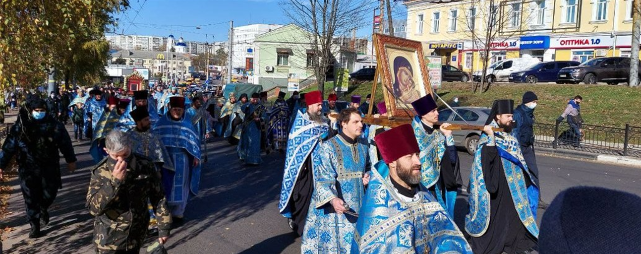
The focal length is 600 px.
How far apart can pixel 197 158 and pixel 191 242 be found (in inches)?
44.9

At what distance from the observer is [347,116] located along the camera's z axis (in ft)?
17.5

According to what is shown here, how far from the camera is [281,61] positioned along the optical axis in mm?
60844

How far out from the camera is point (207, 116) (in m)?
18.8

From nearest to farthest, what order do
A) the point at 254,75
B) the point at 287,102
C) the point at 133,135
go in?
the point at 133,135, the point at 287,102, the point at 254,75

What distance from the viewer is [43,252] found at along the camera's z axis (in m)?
6.57

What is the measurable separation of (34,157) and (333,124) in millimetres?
3678

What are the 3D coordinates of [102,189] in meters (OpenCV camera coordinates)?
(-1.46, 0.42, 3.98)

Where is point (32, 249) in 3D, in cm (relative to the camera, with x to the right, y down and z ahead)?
(-323, 137, 668)

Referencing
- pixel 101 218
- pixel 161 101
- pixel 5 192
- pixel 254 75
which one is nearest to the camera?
pixel 101 218

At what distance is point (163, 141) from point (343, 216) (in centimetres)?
313

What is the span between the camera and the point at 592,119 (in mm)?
23312

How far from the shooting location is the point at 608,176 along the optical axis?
13.5 meters

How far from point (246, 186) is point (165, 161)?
4.26m

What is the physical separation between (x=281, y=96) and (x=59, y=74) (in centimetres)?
684

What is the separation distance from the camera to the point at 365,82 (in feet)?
139

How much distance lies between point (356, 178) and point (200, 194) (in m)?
5.35

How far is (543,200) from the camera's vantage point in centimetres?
998

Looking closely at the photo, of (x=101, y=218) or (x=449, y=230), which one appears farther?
(x=101, y=218)

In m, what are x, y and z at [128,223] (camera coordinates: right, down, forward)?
(-1.35, 0.68, 4.20)

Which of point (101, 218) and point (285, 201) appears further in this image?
point (285, 201)

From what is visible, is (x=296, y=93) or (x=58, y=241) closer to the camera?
(x=58, y=241)

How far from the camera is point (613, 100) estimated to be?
25.1 meters
